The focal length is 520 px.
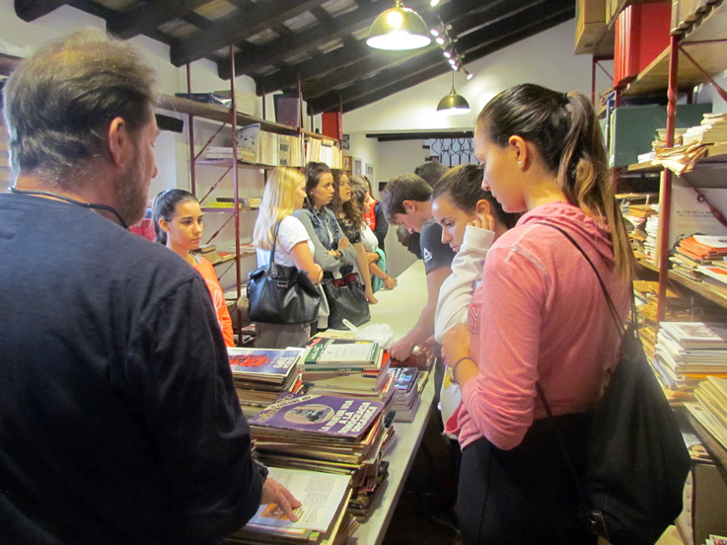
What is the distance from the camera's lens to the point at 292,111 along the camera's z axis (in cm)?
522

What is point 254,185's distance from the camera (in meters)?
5.15

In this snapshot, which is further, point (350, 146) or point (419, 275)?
point (350, 146)

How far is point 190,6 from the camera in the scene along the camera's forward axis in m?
3.18

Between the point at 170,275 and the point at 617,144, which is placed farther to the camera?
the point at 617,144

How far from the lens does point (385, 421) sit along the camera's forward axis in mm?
1375

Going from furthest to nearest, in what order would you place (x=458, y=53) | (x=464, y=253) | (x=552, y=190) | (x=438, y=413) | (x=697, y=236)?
(x=458, y=53) → (x=438, y=413) → (x=697, y=236) → (x=464, y=253) → (x=552, y=190)

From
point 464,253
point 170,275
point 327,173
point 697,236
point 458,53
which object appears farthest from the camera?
point 458,53

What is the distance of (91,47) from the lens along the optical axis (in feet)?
2.36

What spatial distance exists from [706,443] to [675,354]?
0.29m

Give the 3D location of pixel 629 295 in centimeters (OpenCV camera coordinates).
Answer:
(49, 4, 96)

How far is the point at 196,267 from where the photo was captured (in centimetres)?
250

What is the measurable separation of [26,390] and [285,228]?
207cm

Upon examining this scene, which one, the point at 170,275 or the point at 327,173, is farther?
the point at 327,173

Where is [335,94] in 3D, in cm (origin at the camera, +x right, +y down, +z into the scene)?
(-34, -218, 641)

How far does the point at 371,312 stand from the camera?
9.88ft

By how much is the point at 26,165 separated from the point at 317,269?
6.37ft

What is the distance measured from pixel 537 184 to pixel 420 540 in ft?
6.11

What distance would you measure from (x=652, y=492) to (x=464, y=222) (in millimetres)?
915

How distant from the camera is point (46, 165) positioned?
27.5 inches

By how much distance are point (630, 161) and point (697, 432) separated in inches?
54.1

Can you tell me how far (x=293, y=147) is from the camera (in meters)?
4.95

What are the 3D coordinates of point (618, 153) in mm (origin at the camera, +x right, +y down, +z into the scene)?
(1231, -572, 2507)
